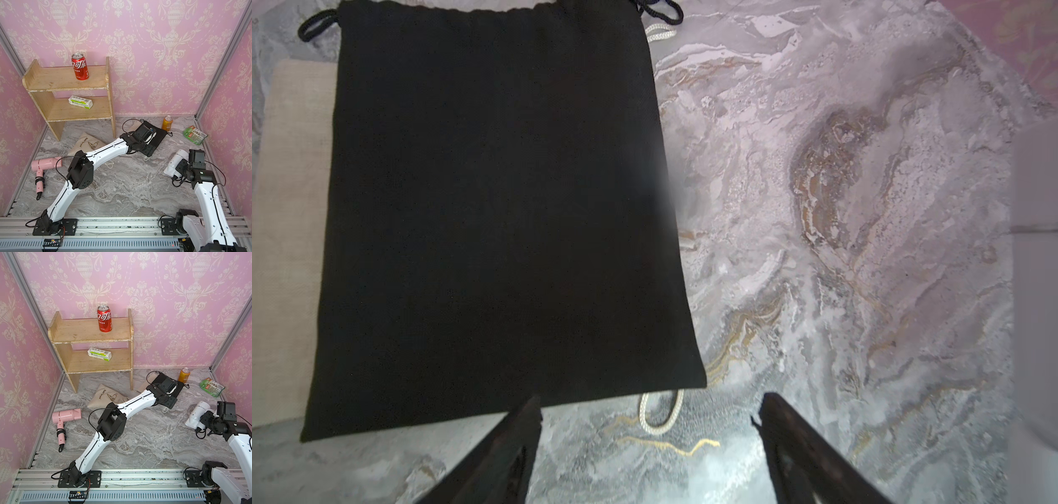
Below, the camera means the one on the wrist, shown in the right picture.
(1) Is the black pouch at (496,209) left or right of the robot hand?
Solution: Going by the photo, left.
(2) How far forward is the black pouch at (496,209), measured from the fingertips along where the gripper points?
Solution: Around 98 mm to go.
